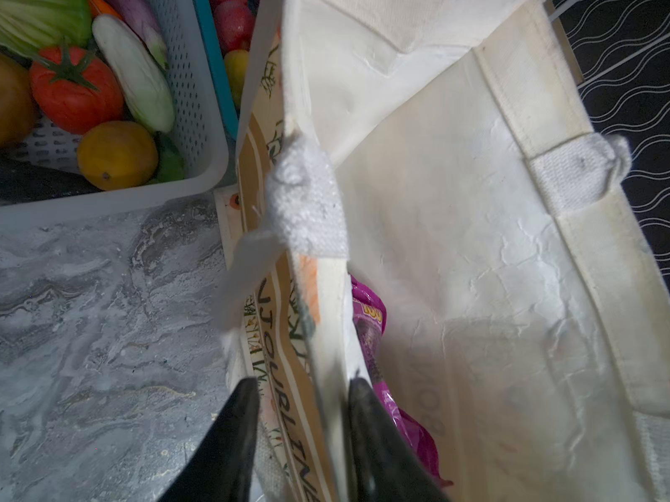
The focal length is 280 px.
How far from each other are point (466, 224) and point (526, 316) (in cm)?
7.4

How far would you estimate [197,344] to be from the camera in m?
0.302

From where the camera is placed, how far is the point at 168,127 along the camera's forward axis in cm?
28.6

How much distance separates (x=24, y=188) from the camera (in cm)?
21.7

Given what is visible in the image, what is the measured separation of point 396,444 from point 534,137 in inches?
6.91

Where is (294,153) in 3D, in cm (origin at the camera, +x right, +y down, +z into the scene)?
(-1.1, -2.4, 7.3)

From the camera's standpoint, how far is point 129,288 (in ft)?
0.913

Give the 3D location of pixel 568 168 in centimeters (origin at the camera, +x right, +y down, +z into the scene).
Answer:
(12.5, -4.2, 16.5)

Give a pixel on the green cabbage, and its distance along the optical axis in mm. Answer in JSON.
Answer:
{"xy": [27, 21], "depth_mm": 208}

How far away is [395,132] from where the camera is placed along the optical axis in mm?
230

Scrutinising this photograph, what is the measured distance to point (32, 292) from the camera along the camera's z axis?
0.787 feet

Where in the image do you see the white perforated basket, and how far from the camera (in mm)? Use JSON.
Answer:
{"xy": [188, 109], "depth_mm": 266}

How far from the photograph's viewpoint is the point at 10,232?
0.777 ft

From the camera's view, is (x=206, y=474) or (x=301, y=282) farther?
(x=301, y=282)

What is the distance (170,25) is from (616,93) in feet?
2.366

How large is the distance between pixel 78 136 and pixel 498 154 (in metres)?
0.391

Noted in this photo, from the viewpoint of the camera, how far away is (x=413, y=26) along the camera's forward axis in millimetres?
126

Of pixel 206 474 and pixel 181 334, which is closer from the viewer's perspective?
pixel 206 474
